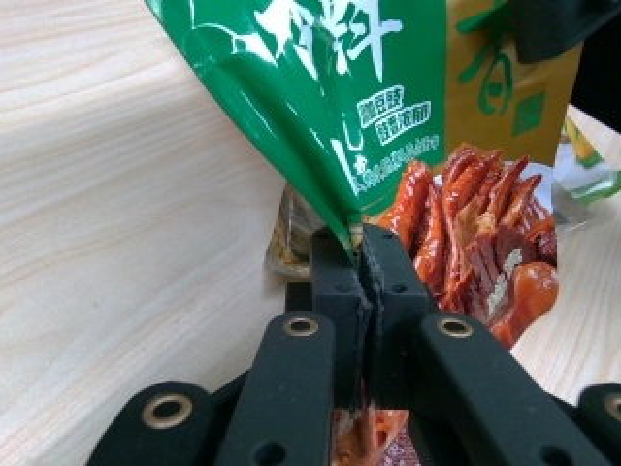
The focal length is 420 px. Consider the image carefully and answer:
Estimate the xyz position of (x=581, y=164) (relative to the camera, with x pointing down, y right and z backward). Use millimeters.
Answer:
(-39, 154, -237)

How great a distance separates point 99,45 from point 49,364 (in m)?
0.20

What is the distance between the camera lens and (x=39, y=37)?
24.0 cm

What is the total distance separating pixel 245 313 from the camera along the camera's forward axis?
0.543 ft

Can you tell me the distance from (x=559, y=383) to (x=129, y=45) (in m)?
0.29

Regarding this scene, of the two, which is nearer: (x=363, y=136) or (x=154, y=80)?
(x=363, y=136)

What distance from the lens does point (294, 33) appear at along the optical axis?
8.4 cm

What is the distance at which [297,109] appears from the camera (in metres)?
0.09

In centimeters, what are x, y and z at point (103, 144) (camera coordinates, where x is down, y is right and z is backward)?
(-4.2, -9.9, -20.1)

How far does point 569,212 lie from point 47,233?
0.937 ft

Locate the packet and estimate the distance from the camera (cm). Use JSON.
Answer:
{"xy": [330, 88], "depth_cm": 9.3}

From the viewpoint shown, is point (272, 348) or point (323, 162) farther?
point (323, 162)

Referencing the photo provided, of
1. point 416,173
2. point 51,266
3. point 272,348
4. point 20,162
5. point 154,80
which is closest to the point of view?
point 272,348

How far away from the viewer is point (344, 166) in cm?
9.6

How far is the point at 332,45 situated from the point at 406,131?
40mm

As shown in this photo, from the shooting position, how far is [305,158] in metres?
0.09

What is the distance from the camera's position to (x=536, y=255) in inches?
5.01

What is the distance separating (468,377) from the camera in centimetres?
6.0
